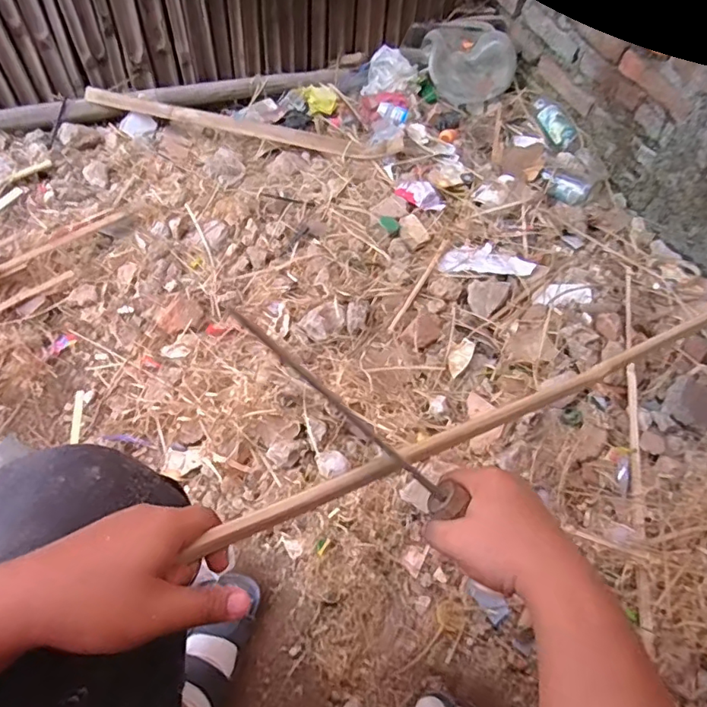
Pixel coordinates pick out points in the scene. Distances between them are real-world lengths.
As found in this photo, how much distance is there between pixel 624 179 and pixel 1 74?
1362 mm

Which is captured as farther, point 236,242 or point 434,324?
point 236,242

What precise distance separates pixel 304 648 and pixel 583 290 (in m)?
0.769

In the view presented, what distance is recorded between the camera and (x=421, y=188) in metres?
1.130

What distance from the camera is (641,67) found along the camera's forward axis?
3.607ft

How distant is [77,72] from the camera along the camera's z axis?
1.166 metres

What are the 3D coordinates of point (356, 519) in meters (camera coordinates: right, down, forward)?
(0.004, 0.242, 0.772)

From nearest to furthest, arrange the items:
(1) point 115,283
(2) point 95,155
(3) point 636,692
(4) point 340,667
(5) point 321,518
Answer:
(3) point 636,692 < (4) point 340,667 < (5) point 321,518 < (1) point 115,283 < (2) point 95,155

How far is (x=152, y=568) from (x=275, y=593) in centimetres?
47.0

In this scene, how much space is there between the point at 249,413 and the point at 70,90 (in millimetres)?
892

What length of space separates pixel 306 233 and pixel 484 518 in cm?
81.0

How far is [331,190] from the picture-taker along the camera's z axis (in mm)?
1152

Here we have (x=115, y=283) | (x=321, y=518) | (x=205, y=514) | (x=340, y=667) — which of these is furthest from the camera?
(x=115, y=283)

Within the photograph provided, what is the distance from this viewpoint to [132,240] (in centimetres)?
105.8

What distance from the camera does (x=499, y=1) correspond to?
1435mm

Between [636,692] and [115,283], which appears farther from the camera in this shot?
[115,283]

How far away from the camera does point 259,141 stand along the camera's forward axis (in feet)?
4.072

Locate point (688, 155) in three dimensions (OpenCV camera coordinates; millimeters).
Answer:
(660, -390, 1044)

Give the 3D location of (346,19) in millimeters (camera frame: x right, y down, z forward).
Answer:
(-18, -842, 1335)

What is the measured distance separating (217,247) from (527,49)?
3.215 feet

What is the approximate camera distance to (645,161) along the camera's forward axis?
113.9 centimetres

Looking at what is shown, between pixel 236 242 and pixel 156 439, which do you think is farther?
pixel 236 242

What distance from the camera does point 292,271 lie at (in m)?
1.019
